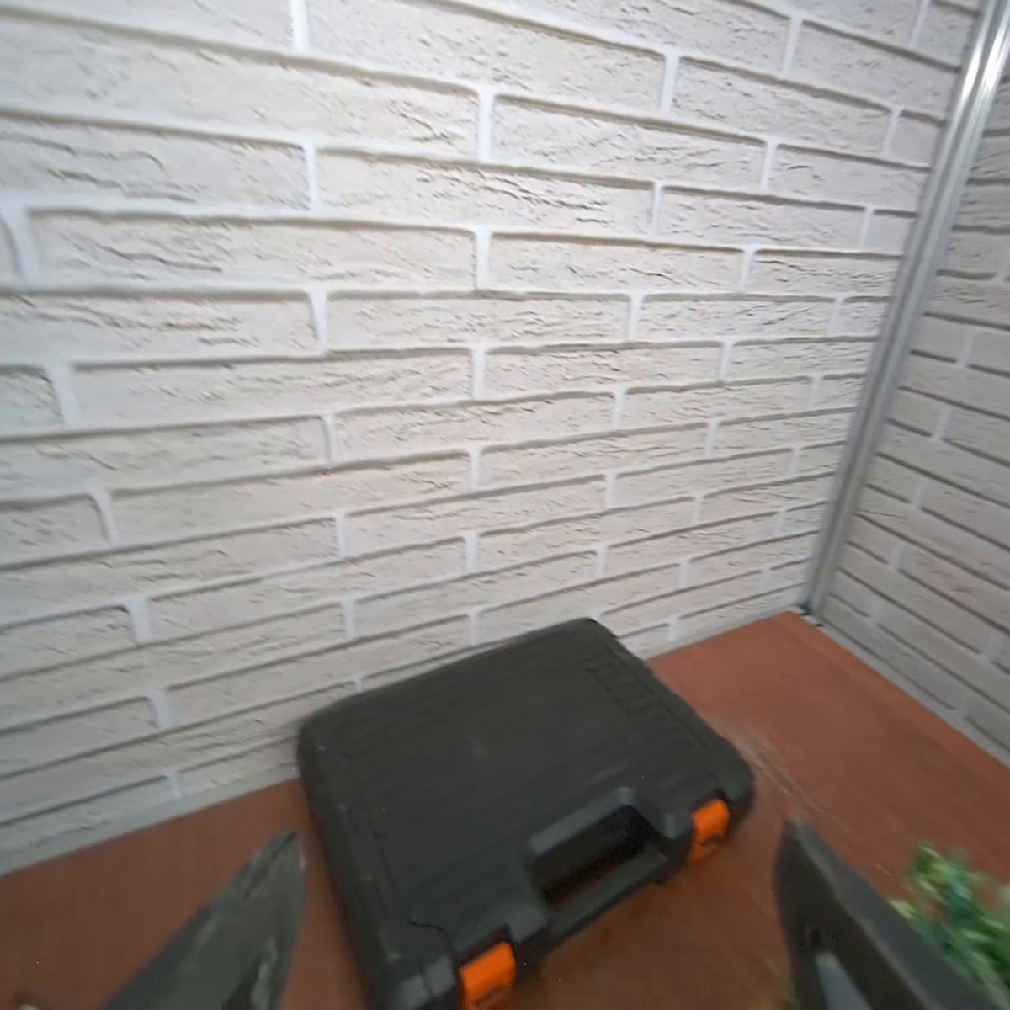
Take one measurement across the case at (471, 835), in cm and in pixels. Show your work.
Actual size ≈ 37.2 cm
Edge pixels: (331, 885), (732, 745)
Size in pixels = √((732 - 331)² + (885 - 745)²) = 425 px
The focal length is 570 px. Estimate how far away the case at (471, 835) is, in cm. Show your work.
Distance = focal length × actual size / size in pixels = 570 × 37.2 / 425 = 49.9 cm
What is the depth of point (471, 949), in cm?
38.5
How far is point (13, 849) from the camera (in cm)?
51.2
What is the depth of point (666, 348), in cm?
62.8
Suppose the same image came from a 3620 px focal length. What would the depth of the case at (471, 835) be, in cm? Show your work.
Distance = focal length × actual size / size in pixels = 3620 × 37.2 / 425 = 316.9 cm
